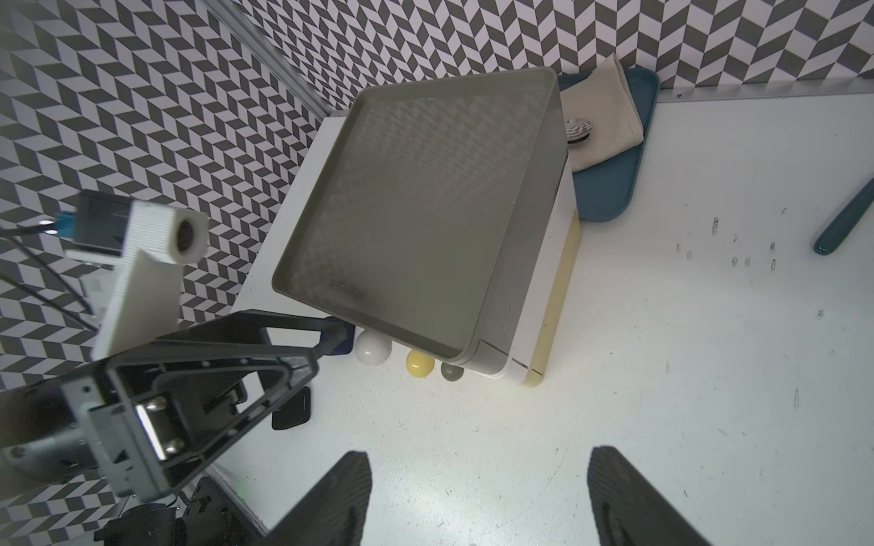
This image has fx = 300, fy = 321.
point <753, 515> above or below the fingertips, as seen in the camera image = below
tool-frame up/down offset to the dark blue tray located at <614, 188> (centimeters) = up by 1.8
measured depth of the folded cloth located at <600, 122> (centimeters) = 40.7
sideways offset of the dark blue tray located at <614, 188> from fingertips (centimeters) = right by 19.3
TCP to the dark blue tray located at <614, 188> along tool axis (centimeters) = 33.8
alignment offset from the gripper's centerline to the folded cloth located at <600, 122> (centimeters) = right by 18.4 / up by 8.8
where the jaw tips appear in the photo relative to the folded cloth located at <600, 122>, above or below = below
